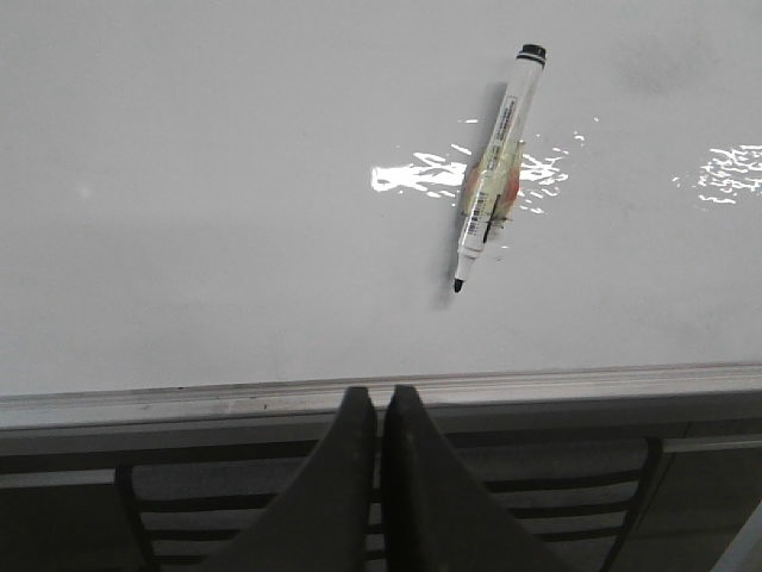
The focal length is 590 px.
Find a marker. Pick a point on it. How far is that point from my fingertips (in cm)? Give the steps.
Where the fingertips would meet: at (379, 429), depth ≈ 11.6 cm
Marker: at (491, 193), depth ≈ 31.4 cm
Ahead = object depth - fingertip depth = 31.4 - 11.6 = 19.8 cm
Right of the fingertips ≈ 5.9 cm
Down from the fingertips ≈ -7.0 cm
Total distance = √(ahead² + right² + down²) = √(19.8² + 5.9² + (-7.0)²) = 21.8 cm
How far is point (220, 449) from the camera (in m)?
0.366
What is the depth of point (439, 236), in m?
0.338
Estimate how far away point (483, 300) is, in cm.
34.5
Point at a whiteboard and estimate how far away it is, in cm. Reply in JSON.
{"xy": [231, 175], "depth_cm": 32.6}
